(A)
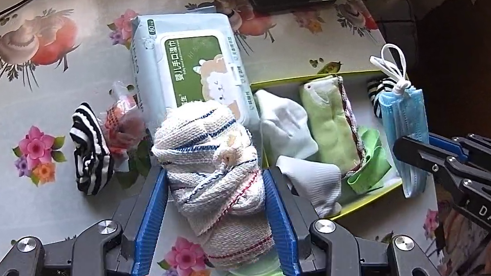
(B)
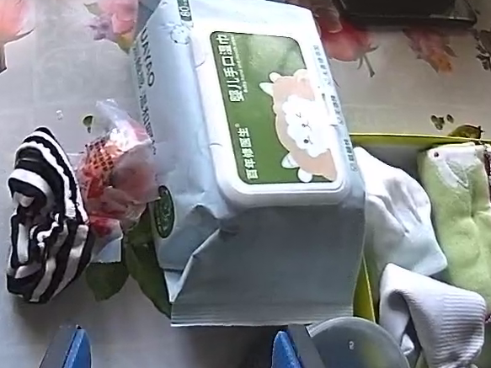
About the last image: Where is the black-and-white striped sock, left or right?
left
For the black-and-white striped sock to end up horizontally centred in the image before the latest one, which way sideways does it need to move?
right
